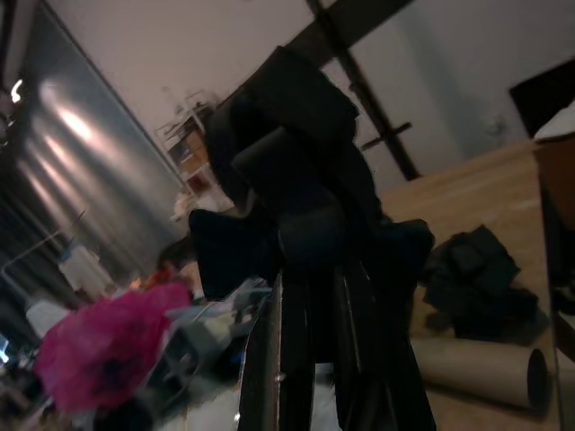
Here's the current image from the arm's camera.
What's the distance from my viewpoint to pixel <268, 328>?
Around 2.9 inches.
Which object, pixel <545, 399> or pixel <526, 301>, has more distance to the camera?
Pixel <526, 301>.
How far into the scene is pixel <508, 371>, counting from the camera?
Around 9.0 inches.
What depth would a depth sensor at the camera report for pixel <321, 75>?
Around 4.3 inches.
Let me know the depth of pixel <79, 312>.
Around 17.1 inches.
